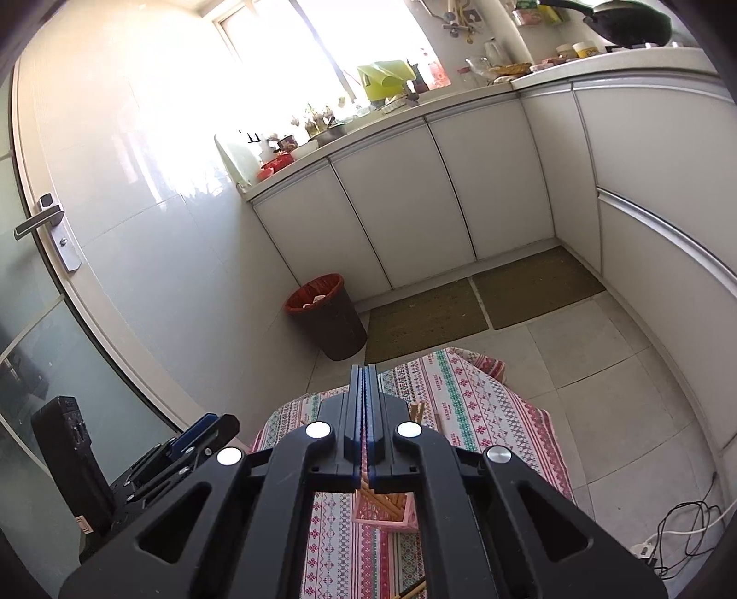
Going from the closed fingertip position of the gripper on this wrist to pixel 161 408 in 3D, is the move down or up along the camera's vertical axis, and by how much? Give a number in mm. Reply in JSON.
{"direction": "down", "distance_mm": 168}

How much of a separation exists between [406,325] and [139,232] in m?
1.030

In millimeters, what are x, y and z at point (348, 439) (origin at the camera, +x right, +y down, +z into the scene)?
(-5, 39, 76)

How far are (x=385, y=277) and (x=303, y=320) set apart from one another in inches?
16.40

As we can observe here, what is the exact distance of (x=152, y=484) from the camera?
0.113 meters

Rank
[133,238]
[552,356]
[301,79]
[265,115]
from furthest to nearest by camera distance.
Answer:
1. [265,115]
2. [301,79]
3. [552,356]
4. [133,238]

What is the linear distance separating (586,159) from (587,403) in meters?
0.687

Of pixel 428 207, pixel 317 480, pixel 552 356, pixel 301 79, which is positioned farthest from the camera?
pixel 301 79

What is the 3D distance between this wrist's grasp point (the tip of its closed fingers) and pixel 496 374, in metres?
0.554

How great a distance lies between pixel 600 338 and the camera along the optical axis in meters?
0.651

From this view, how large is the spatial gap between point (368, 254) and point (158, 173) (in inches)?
35.10

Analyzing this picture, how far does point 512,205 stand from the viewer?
3.284 ft

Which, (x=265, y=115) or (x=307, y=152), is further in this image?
(x=265, y=115)

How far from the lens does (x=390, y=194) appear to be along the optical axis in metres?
1.045

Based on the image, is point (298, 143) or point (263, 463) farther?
point (298, 143)

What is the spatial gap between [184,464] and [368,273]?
1156 mm

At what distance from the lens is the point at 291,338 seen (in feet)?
3.724

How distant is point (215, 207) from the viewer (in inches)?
35.44

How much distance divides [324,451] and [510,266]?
1.290 meters

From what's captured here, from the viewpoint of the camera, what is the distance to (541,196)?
954 mm

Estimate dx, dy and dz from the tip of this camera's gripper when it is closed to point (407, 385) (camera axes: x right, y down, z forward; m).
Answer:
(0.088, 0.129, 0.432)

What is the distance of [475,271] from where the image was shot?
1.212 metres

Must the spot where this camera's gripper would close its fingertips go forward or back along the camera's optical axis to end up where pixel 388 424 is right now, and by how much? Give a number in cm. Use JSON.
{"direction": "back", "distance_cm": 4.7}

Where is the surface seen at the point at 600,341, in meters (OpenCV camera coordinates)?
(0.730, 0.115, 0.644)

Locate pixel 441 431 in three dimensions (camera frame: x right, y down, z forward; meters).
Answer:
(0.135, 0.223, 0.449)

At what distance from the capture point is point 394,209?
1081mm

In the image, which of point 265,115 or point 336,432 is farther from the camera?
point 265,115
